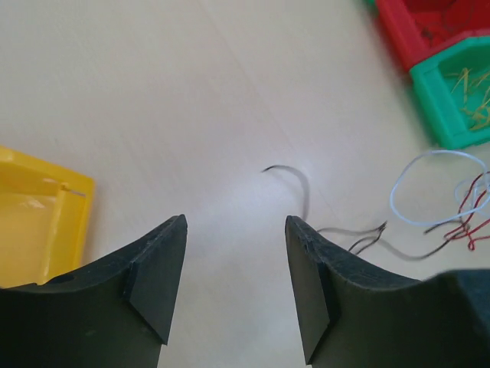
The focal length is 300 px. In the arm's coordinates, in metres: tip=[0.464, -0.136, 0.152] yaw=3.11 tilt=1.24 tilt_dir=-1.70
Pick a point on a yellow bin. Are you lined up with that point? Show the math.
Yellow bin: pixel (47, 198)
Where the gripper would land, going straight down: (202, 253)
Offset right in the image ≈ -0.132 m
Offset up in the image ≈ 0.040 m
Image right, in the arm's axes = (cos(yaw), sin(yaw)) = (cos(3.11), sin(3.11)) = (-1.000, 0.032)
Image up, in the arm's axes = (-sin(yaw), cos(yaw)) = (-0.032, -1.000)
Move = offset right * image right + offset up * image up = -0.132 * (-1.000, 0.032) + 0.040 * (-0.032, -1.000) = (0.131, -0.044) m
Target = tip + move = (0.464, -0.136) + (0.131, -0.044) = (0.595, -0.180) m
Distance to move = sqrt(0.131^2 + (-0.044)^2) = 0.138 m
Lined up (within 0.02 m)? 0.138 >= 0.02, so no
